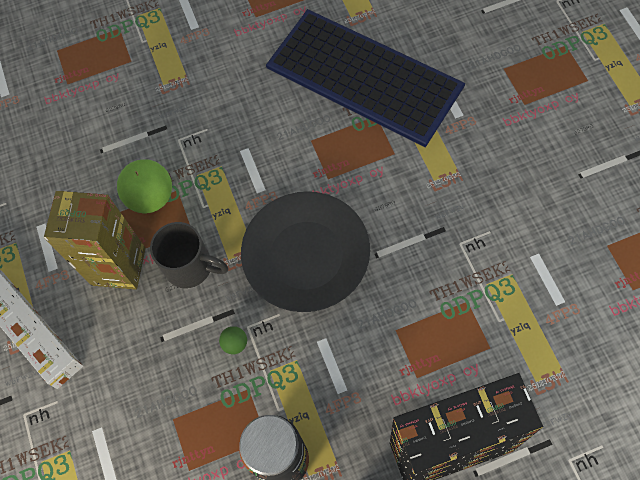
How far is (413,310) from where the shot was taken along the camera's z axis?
3.775ft

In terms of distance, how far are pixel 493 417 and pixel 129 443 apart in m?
0.514

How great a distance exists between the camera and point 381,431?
108.8 cm

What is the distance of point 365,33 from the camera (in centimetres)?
134.0

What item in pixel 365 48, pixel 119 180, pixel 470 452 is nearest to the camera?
pixel 470 452

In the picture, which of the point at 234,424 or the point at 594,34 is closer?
the point at 234,424

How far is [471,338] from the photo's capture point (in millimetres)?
1130

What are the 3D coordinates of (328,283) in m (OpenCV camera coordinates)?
(0.013, 0.064, 1.169)

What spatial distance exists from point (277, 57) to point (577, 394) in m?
0.702

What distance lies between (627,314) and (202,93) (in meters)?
0.745

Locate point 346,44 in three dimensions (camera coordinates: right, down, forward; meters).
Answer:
(0.044, -0.324, 1.314)

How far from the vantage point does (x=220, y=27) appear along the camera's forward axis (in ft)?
4.471

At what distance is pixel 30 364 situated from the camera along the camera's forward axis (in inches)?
45.42

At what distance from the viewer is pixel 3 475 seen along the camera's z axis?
1.095m

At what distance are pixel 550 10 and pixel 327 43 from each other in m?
0.380

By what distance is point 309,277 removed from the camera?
3.855 ft

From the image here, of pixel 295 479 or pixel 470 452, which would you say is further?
pixel 295 479
